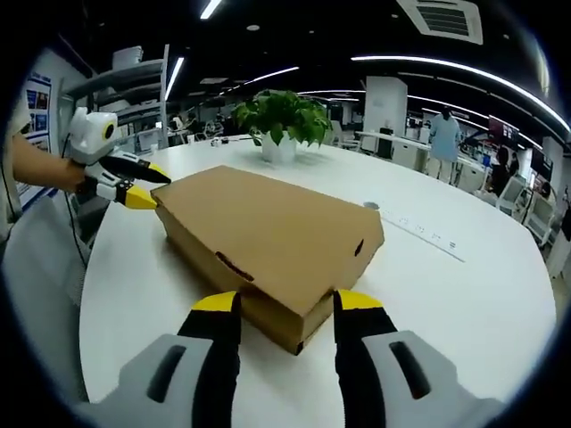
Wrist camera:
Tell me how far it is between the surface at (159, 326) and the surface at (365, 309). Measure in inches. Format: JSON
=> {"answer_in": 8.2}
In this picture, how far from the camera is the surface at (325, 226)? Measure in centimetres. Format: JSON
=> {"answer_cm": 15.9}
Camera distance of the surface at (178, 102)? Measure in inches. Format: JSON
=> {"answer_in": 198.5}
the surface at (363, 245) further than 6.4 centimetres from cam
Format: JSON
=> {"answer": true}
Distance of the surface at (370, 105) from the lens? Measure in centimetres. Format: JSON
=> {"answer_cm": 457.4}
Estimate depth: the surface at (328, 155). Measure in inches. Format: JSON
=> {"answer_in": 34.2}
